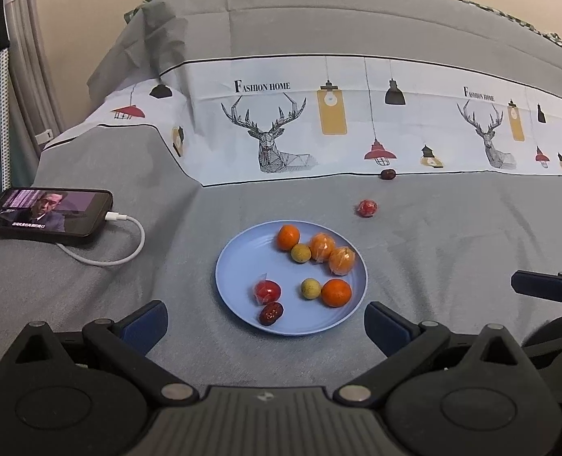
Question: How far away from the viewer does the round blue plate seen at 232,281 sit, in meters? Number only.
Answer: 0.389

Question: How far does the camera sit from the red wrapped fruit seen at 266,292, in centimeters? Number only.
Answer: 36.1

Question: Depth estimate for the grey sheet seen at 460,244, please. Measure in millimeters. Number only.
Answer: 451

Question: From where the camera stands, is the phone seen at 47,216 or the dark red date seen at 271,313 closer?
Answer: phone

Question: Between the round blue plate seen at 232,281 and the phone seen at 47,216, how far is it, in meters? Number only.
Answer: 0.242

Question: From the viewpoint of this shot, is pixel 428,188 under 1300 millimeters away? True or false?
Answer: true

